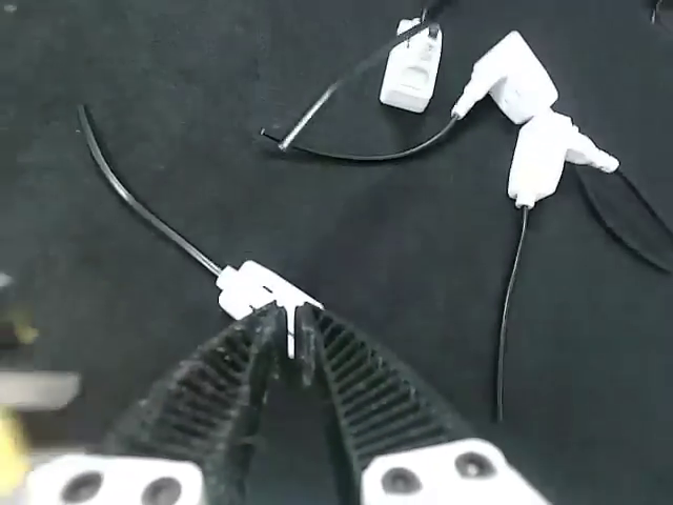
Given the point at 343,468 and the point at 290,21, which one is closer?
the point at 343,468

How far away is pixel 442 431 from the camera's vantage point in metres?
0.087

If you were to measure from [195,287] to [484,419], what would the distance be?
0.571 feet

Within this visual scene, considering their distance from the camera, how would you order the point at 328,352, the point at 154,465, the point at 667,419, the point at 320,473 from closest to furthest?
1. the point at 154,465
2. the point at 328,352
3. the point at 320,473
4. the point at 667,419

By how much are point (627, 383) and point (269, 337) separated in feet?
0.859

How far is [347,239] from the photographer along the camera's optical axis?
0.275 m

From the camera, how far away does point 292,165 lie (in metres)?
0.279

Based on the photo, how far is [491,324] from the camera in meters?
0.279

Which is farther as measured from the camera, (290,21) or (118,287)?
(290,21)

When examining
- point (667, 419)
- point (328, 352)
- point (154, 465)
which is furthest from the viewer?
point (667, 419)

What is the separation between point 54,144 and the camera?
25.9cm

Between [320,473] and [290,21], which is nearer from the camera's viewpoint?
[320,473]

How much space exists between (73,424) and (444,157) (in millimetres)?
250

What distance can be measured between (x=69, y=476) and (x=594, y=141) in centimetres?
34.3

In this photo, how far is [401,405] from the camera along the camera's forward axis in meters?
0.094

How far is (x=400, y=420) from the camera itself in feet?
0.296

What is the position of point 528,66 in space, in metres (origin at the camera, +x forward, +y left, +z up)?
(0.287, -0.118, 0.107)

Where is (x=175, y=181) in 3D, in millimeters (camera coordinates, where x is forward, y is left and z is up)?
(266, 86, 36)

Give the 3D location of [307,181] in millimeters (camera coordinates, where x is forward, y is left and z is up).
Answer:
(279, 14, 38)

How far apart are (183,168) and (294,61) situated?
0.316 ft

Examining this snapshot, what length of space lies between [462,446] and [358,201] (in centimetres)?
21.0

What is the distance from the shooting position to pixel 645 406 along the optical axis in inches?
11.17

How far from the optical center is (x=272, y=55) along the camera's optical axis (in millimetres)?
293
